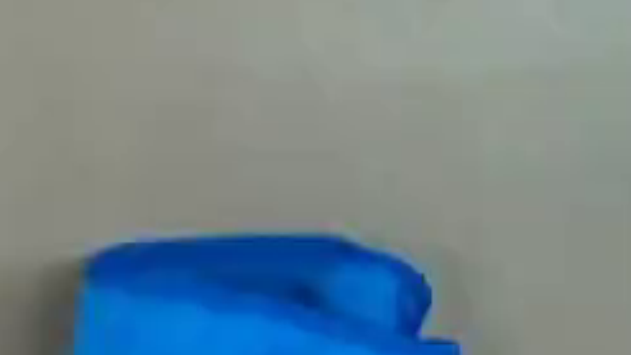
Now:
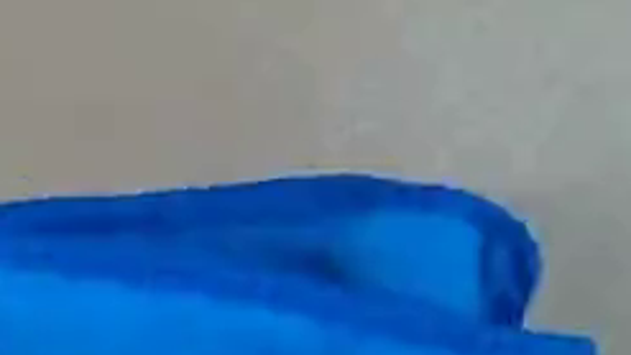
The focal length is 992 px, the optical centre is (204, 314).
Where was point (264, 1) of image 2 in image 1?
[274, 117]
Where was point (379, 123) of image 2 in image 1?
[341, 198]
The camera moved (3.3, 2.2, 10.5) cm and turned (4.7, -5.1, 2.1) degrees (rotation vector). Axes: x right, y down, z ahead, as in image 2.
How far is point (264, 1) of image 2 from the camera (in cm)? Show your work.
Match in image 1: (274, 117)
Lens distortion: small
With the camera's turn undone = (274, 117) rotated by (-4.7, 5.1, -2.1) degrees = (356, 195)
Shift in y = 195 - 1 = 194 px
Pixels from centre = 195 - 314 = -119 px
Depth = (focal length × move down - pixels from centre × move ahead) / shift = (992 × 2.2 - (-119) × 10.5) / 194 = (2182.4 - (-1249.5)) / 194 = 3431.9 / 194 = 17.7 cm
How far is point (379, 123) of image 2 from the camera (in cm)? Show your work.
Match in image 1: (341, 198)
Lens distortion: small
With the camera's turn undone = (341, 198) rotated by (-4.7, 5.1, -2.1) degrees = (428, 272)
Shift in y = 272 - 123 = 149 px
Pixels from centre = 272 - 314 = -42 px
Depth = (focal length × move down - pixels from centre × move ahead) / shift = (992 × 2.2 - (-42) × 10.5) / 149 = (2182.4 - (-441)) / 149 = 2623.4 / 149 = 17.6 cm
